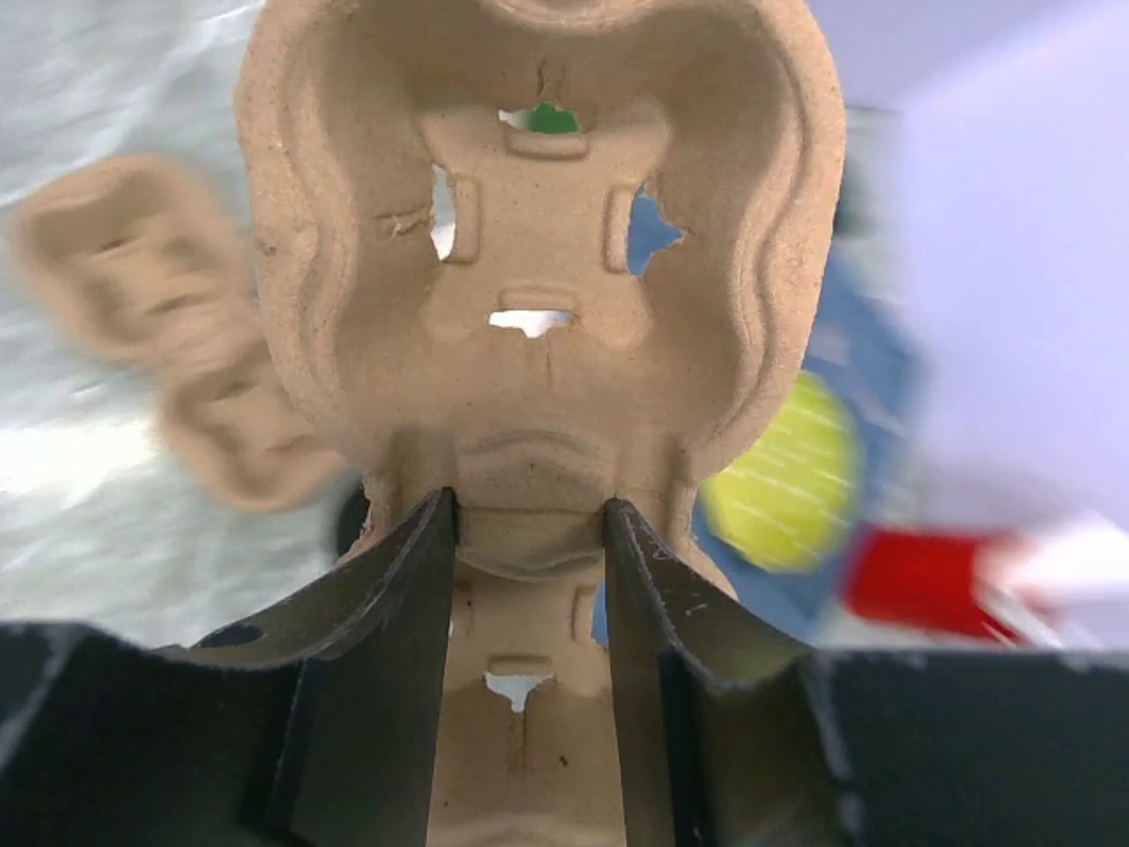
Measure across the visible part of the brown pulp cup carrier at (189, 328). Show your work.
Real size ≈ 20.9 cm
Endpoints: (68, 176), (317, 488)
Apparent size = √((317 - 68)² + (488 - 176)²) = 399 px
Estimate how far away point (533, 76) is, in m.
0.139
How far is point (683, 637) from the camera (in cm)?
7.6
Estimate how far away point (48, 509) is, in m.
0.401
